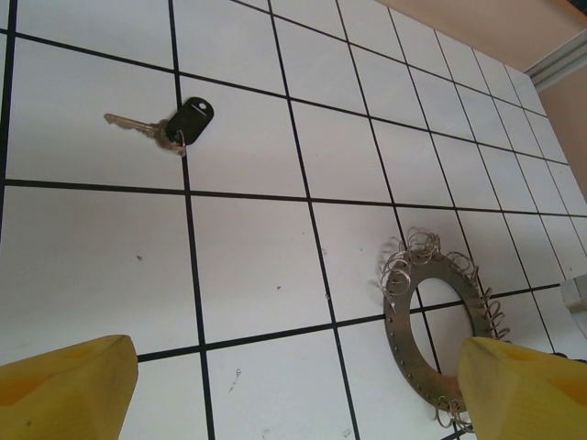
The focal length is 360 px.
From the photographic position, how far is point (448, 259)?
36.1 cm

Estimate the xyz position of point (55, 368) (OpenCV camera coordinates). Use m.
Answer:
(-0.048, 0.030, 0.073)

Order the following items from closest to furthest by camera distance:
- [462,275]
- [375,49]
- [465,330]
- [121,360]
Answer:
[121,360] < [465,330] < [462,275] < [375,49]

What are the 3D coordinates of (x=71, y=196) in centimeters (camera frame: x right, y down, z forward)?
(-12.6, -1.5, 20.5)

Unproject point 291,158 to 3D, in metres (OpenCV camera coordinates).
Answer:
(0.000, -0.053, 0.303)

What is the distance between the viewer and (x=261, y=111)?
304 mm

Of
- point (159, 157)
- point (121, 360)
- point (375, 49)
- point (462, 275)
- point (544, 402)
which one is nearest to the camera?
point (544, 402)

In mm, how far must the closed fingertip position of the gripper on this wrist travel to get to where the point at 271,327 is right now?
152

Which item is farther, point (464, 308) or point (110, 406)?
point (464, 308)

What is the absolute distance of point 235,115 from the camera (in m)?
0.288

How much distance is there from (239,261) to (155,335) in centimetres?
7.0

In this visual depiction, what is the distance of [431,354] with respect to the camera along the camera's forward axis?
0.307 m

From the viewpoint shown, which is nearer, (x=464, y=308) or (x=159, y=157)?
(x=159, y=157)

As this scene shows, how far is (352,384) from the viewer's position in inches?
10.13

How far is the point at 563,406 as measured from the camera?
0.198 feet

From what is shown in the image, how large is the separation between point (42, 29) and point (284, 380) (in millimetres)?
274

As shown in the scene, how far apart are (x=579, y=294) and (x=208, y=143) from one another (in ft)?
0.857

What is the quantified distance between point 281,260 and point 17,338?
156mm

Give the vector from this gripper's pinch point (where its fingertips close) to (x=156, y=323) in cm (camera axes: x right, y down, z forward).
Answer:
(-7.8, 2.3, 11.2)

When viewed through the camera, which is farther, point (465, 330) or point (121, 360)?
point (465, 330)

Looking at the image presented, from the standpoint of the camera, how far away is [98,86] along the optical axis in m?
0.237

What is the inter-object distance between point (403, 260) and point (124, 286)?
0.231 metres

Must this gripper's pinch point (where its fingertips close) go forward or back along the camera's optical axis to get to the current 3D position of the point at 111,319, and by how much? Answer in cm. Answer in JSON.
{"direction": "forward", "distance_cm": 10.1}

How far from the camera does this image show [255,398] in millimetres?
219

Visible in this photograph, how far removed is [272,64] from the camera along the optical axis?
1.090 feet

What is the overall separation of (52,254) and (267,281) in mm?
128

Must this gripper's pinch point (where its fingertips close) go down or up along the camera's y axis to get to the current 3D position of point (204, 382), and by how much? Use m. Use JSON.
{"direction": "down", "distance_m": 0.058}
